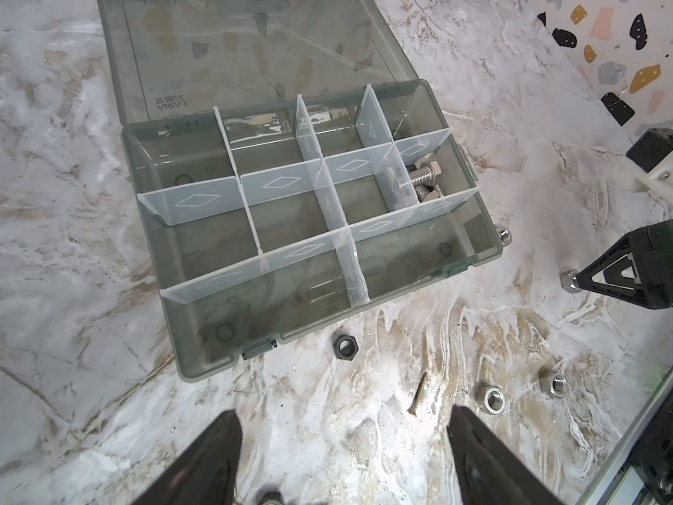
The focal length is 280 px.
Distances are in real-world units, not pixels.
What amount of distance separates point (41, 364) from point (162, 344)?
0.084 metres

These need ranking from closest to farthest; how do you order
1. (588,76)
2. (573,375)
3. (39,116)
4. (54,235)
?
(54,235) → (39,116) → (573,375) → (588,76)

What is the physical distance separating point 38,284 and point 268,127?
0.231m

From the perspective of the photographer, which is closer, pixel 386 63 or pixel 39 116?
pixel 39 116

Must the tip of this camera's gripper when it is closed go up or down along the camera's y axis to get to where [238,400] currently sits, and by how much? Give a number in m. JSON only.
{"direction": "down", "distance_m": 0.063}

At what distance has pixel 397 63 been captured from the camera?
345 mm

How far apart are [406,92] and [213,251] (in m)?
0.260

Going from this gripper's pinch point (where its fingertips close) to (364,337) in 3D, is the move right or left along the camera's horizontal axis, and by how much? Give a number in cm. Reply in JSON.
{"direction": "right", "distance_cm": 2.5}

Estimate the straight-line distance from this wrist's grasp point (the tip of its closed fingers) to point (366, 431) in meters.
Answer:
0.190

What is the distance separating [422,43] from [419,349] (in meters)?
0.382

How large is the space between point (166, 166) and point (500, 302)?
0.373 m

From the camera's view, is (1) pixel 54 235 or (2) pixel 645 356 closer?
(1) pixel 54 235

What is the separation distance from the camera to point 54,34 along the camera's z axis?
0.306 metres

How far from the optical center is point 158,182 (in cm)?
27.8

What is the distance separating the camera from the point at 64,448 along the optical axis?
21.4cm

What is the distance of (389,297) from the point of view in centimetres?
24.0

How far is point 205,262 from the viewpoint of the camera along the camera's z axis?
267 mm

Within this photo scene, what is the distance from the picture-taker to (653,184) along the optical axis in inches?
9.68

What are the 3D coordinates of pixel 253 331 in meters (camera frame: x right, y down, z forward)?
(-0.074, 0.068, 0.259)

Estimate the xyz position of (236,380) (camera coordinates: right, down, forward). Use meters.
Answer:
(-0.086, 0.104, 0.247)

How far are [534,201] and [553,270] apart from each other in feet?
0.283

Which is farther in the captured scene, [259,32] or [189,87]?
[259,32]

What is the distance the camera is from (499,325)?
30.5 centimetres

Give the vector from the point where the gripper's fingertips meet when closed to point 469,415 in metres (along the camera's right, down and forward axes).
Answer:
(0.038, -0.008, -0.008)

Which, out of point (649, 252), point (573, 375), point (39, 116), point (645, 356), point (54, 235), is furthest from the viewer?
point (645, 356)

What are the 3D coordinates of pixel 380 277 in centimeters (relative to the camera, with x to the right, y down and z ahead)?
(4.7, 2.6, 29.6)

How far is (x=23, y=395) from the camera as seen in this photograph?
219 mm
